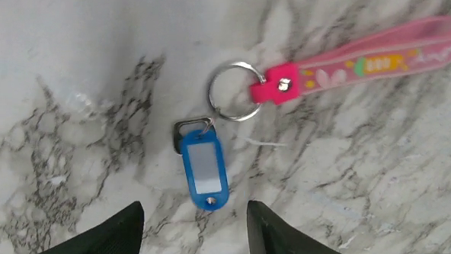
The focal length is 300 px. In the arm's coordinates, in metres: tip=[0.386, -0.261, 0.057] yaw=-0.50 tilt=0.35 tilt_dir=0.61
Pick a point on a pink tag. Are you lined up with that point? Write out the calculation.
Pink tag: at (414, 47)
Spot straight below the gripper: (189, 179)
Gap right in the image ≈ 0.121 m
Gap up in the image ≈ 0.066 m
Image right, in the arm's axes = (cos(yaw), sin(yaw)) = (cos(-0.50), sin(-0.50)) = (0.878, -0.479)
Image up, in the arm's axes = (-sin(yaw), cos(yaw)) = (0.479, 0.878)
Move = gap right × image right + gap up × image up = 0.121 × (0.878, -0.479) + 0.066 × (0.479, 0.878) = (0.138, 0.000) m
New position = tip + move = (0.386, -0.261) + (0.138, 0.000) = (0.524, -0.261) m
Distance to move = √(0.138² + 0.000²) = 0.138 m
Lined up (within 0.02 m)? 0.138 ≥ 0.02, so no
